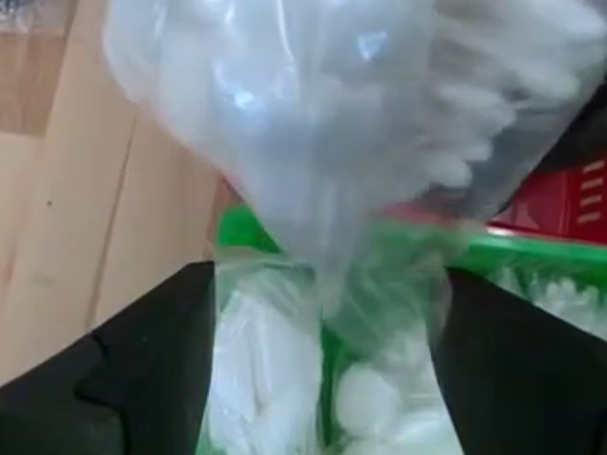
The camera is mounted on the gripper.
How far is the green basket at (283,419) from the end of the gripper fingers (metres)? about 0.078 m
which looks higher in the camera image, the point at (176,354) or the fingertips the fingertips
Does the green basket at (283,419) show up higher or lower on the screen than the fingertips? lower
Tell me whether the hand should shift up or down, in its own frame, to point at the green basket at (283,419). down
